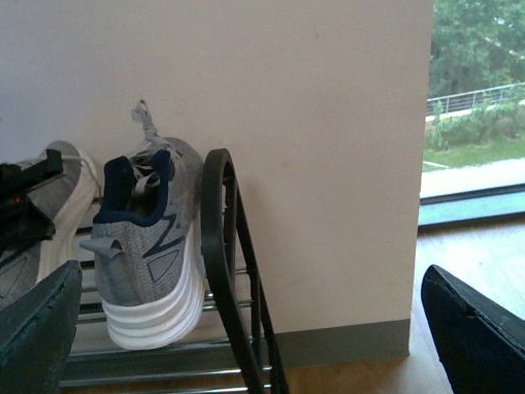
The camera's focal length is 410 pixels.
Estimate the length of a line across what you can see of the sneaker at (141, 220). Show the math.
Real size ≈ 22.4 cm
Edge pixels: (140, 101), (143, 349)
Size in pixels = √((143 − 140)² + (349 − 101)²) = 248 px
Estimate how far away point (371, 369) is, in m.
0.834
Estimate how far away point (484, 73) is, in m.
0.985
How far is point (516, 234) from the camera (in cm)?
108.0
